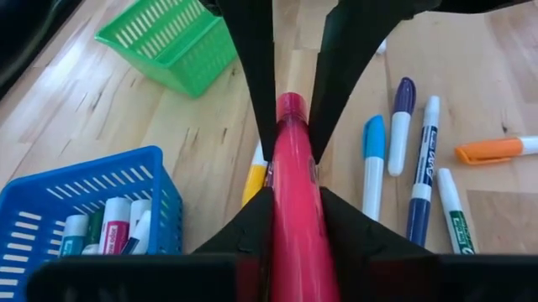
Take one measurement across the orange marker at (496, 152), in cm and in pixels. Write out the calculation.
Physical size ≈ 1.5 cm
Endpoints: (495, 140), (498, 162)
Size in the image = √((498 - 495)² + (162 - 140)²) = 22 px
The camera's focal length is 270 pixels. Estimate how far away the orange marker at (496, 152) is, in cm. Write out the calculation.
Depth = focal length · physical size / size in the image = 270 · 1.5 / 22 = 18.4 cm
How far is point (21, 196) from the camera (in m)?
0.182
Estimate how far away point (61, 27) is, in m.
0.403
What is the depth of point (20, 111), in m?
0.316
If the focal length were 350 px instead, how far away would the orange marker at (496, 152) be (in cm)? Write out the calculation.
Depth = focal length · physical size / size in the image = 350 · 1.5 / 22 = 23.9 cm
